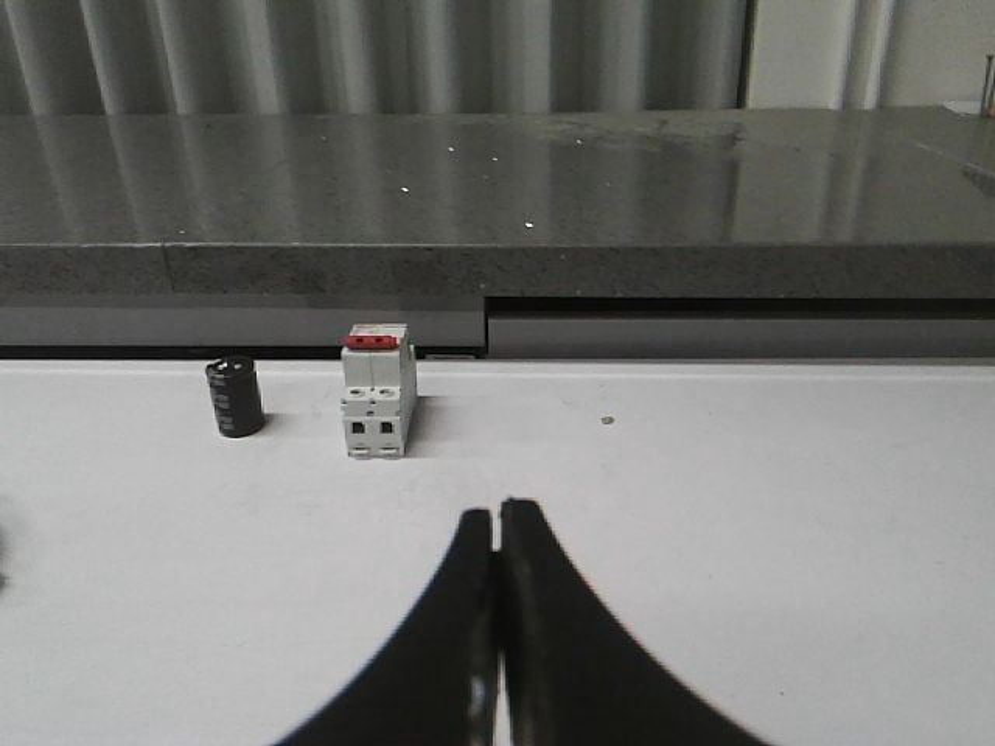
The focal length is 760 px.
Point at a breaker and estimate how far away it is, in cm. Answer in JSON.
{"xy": [377, 393], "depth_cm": 46.3}
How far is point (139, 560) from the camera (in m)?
0.398
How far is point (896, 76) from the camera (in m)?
1.057
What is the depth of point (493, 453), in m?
0.481
